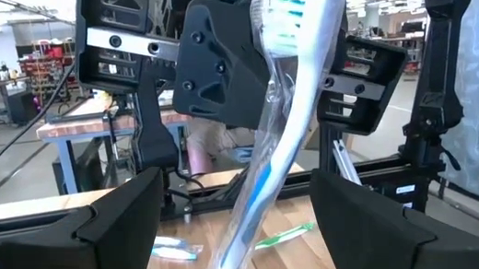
### Find the gripper displacement, left-right and up-down in the camera view, that aligns it with the toothbrush near (299, 111). (Unit: centimeters)
right by 1.6; up by 3.1

